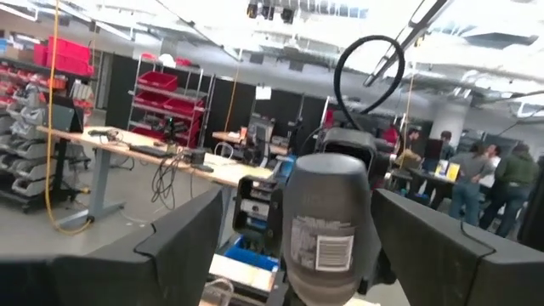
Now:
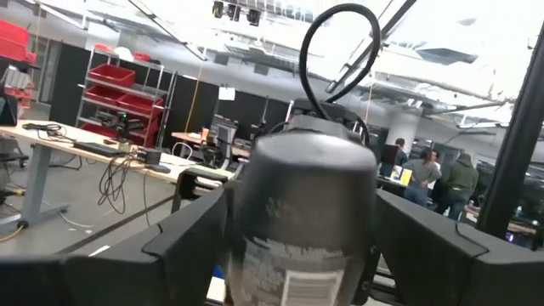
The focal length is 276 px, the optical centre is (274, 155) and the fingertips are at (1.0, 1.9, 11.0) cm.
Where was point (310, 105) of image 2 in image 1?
[345, 119]
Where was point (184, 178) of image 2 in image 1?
[243, 183]
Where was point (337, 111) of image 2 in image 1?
[370, 123]
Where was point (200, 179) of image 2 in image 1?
[255, 184]
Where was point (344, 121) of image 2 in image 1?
[377, 130]
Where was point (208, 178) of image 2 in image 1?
[261, 182]
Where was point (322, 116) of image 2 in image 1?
[355, 128]
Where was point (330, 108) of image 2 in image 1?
[364, 121]
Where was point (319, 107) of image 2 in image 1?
[353, 120]
